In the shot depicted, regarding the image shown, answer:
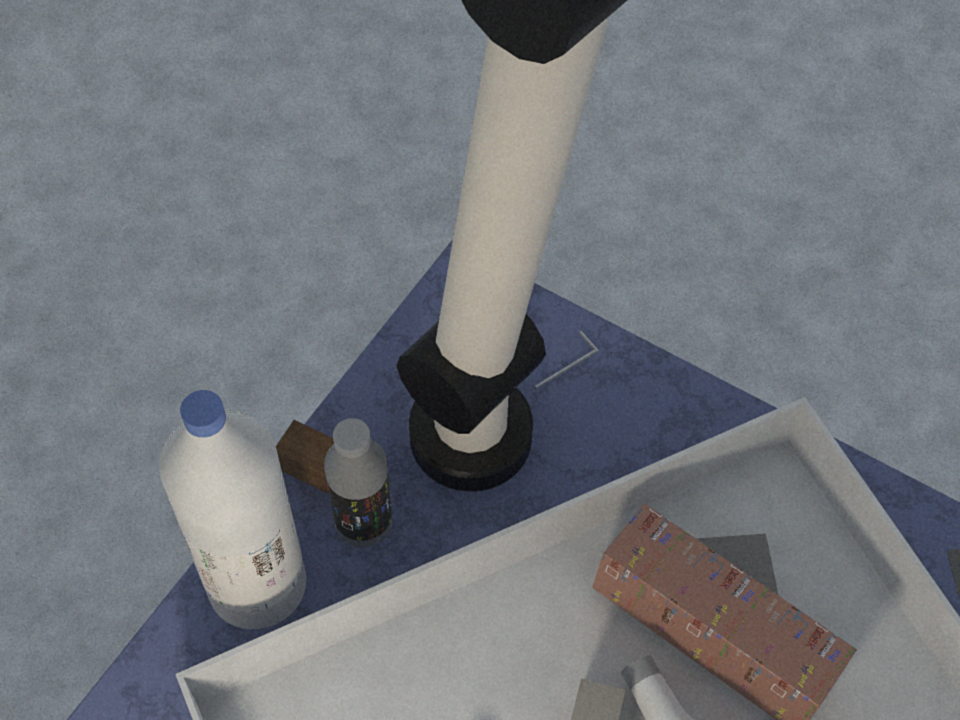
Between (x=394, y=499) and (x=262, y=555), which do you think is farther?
(x=394, y=499)

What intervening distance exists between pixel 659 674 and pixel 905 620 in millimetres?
238

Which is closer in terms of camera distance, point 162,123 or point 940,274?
point 940,274

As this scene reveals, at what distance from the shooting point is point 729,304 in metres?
2.243

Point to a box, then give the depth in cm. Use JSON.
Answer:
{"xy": [721, 617], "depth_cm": 115.7}

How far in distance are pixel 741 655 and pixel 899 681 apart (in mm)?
163

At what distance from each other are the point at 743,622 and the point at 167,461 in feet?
1.590

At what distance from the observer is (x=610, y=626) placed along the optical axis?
1.230 m

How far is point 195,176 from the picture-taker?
7.780 ft

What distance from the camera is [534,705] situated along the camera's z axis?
1192 mm

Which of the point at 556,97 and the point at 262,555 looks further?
the point at 262,555

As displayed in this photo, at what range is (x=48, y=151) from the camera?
2.397m

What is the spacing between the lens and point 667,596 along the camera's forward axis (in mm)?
1164

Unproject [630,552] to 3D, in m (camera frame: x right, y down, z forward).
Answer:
(0.127, 0.163, 1.185)

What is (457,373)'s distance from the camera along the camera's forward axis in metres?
1.157

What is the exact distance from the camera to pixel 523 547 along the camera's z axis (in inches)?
48.80

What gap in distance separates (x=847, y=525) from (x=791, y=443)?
94 millimetres

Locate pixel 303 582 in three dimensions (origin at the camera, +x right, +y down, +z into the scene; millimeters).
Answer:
(-156, 196, 1236)

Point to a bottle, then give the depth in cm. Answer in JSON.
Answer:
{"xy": [234, 512], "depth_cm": 103.7}
